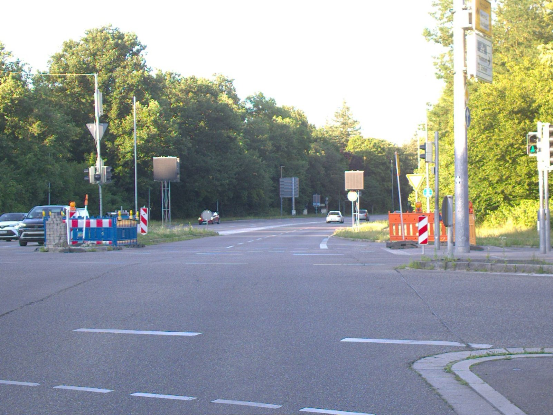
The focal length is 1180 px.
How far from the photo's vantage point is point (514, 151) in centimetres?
6112

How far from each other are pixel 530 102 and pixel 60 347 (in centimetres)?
4958

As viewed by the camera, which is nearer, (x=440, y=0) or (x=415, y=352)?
(x=415, y=352)

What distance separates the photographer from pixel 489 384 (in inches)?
371

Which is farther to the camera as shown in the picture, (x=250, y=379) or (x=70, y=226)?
(x=70, y=226)

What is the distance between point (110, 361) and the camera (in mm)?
10666

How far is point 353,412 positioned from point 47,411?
6.98ft

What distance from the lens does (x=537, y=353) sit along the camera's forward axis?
36.8 ft

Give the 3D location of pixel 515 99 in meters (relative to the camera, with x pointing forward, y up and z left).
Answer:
(60.43, 5.48, -12.22)

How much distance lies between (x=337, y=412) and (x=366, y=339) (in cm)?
402

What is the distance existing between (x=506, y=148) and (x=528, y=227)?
7.25 meters

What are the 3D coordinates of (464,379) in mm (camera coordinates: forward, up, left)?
(9762, -1405, -1551)

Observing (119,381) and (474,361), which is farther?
(474,361)

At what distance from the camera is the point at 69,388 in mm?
9245

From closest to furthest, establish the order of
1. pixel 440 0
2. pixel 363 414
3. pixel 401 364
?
1. pixel 363 414
2. pixel 401 364
3. pixel 440 0

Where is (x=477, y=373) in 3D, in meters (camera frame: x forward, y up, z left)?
(9.95, -1.38, -1.69)

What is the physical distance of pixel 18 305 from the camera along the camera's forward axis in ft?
53.6

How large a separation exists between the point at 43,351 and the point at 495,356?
4.35 meters

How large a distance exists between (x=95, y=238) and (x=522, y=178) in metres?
24.6

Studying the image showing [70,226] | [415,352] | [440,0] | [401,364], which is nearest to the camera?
[401,364]

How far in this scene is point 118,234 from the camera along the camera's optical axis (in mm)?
42284

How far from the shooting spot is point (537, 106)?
59934 millimetres

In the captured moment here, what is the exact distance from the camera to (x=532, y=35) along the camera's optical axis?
7491cm
